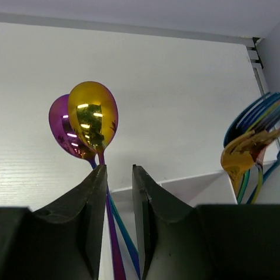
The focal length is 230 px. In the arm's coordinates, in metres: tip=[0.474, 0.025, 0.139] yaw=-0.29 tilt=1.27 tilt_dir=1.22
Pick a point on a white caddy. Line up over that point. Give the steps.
White caddy: at (191, 183)
Spot straight below the gripper: (101, 200)
Gap right in the picture ≈ 0.073 m
Gap up in the picture ≈ 0.004 m
Picture right, in the arm's axes = (cos(yaw), sin(yaw)) = (cos(-0.29), sin(-0.29)) = (0.958, -0.286)
Picture up, in the arm's axes = (-sin(yaw), cos(yaw)) = (0.286, 0.958)
Move = gap right * picture right + gap up * picture up = 0.073 * (0.958, -0.286) + 0.004 * (0.286, 0.958) = (0.071, -0.017) m
Goal = tip + move = (0.474, 0.025) + (0.071, -0.017) = (0.545, 0.008) m
Length of the move = sqrt(0.071^2 + (-0.017)^2) = 0.073 m
Lined up to begin with (within 0.02 m)? 0.073 >= 0.02, so no
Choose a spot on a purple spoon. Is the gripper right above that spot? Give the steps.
Purple spoon: at (63, 130)
Spot straight below the gripper: (101, 200)
Gap right in the picture ≈ -0.038 m
Gap up in the picture ≈ 0.034 m
Picture right, in the arm's axes = (cos(yaw), sin(yaw)) = (cos(-0.29), sin(-0.29)) = (0.958, -0.286)
Picture up, in the arm's axes = (-sin(yaw), cos(yaw)) = (0.286, 0.958)
Move = gap right * picture right + gap up * picture up = -0.038 * (0.958, -0.286) + 0.034 * (0.286, 0.958) = (-0.027, 0.043) m
Goal = tip + move = (0.474, 0.025) + (-0.027, 0.043) = (0.447, 0.068) m
Length of the move = sqrt((-0.027)^2 + 0.043^2) = 0.051 m
Lined up (within 0.02 m)? 0.051 >= 0.02, so no
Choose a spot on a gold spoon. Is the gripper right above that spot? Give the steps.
Gold spoon: at (92, 118)
Spot straight below the gripper: (101, 200)
Gap right in the picture ≈ -0.017 m
Gap up in the picture ≈ 0.038 m
Picture right, in the arm's axes = (cos(yaw), sin(yaw)) = (cos(-0.29), sin(-0.29)) = (0.958, -0.286)
Picture up, in the arm's axes = (-sin(yaw), cos(yaw)) = (0.286, 0.958)
Move = gap right * picture right + gap up * picture up = -0.017 * (0.958, -0.286) + 0.038 * (0.286, 0.958) = (-0.005, 0.041) m
Goal = tip + move = (0.474, 0.025) + (-0.005, 0.041) = (0.469, 0.066) m
Length of the move = sqrt((-0.005)^2 + 0.041^2) = 0.041 m
Lined up (within 0.02 m)? 0.041 >= 0.02, so no
